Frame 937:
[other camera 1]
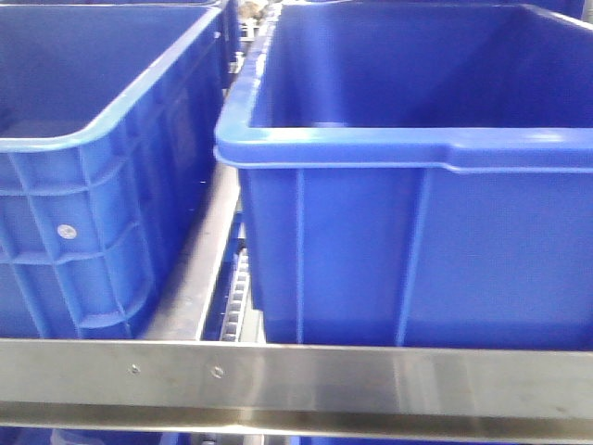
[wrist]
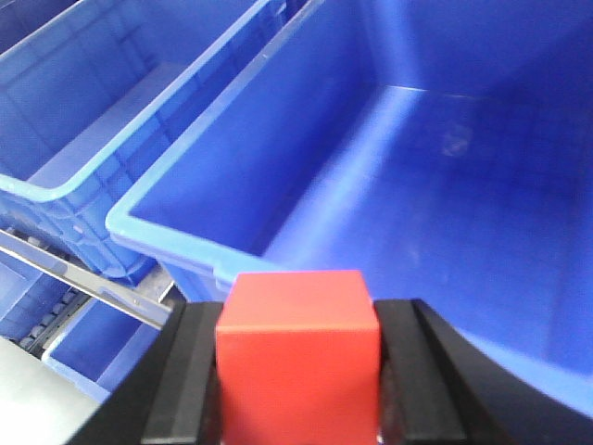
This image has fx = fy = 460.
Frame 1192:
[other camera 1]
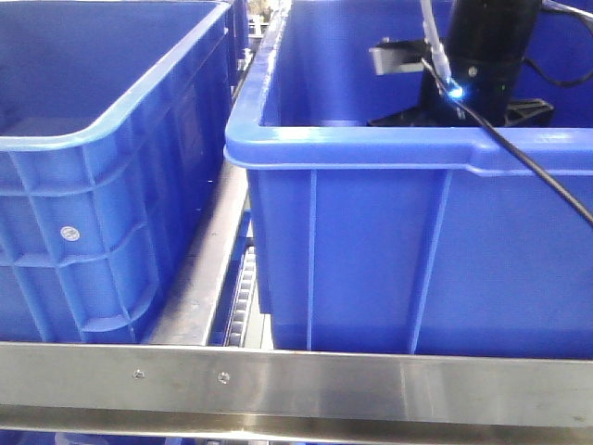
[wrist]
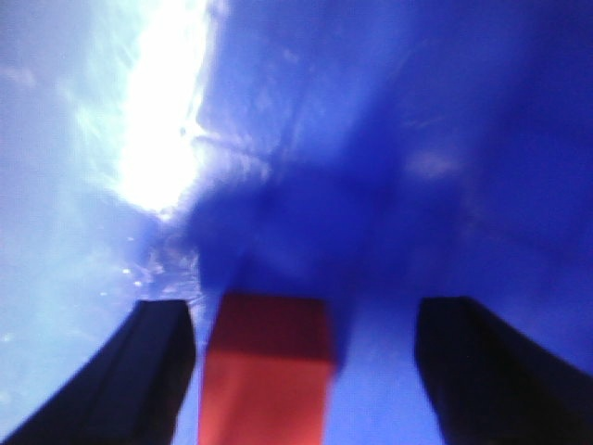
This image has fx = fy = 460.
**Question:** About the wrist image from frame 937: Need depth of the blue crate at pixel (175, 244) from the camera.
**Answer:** Around 12.7 inches.

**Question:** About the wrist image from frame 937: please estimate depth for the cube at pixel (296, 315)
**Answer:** Depth: 3.9 inches.

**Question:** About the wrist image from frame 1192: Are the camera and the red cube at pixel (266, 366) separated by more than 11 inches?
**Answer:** no

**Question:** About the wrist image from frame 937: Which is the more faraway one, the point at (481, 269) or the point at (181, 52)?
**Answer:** The point at (181, 52) is the more distant one.

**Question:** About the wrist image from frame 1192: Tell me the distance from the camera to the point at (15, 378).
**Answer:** It's 6.3 inches away.

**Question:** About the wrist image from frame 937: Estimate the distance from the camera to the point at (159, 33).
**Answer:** Looks like 30.5 inches.

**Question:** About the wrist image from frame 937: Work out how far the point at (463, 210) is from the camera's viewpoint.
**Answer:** I'd estimate 19.5 inches.

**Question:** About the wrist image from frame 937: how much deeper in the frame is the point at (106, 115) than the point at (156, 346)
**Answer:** Estimated 25.7 inches.

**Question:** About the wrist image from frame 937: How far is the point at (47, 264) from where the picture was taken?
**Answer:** Depth: 22.5 inches.

